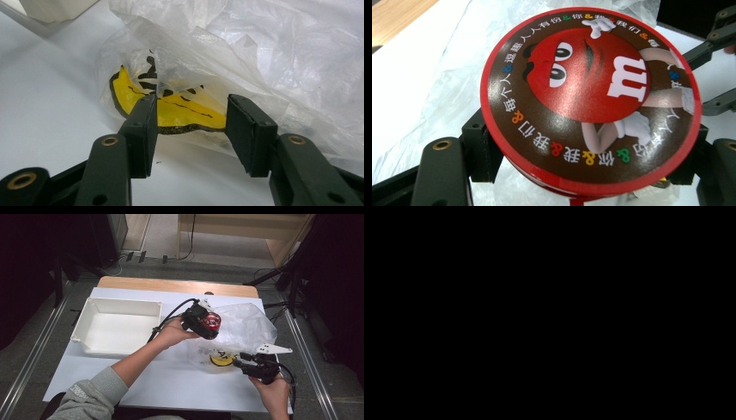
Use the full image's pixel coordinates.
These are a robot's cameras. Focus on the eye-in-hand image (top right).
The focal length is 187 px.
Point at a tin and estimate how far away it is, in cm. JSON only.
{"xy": [591, 99], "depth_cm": 7.2}
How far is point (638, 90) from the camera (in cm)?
7.4
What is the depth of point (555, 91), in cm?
7.4
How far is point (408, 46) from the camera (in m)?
0.25
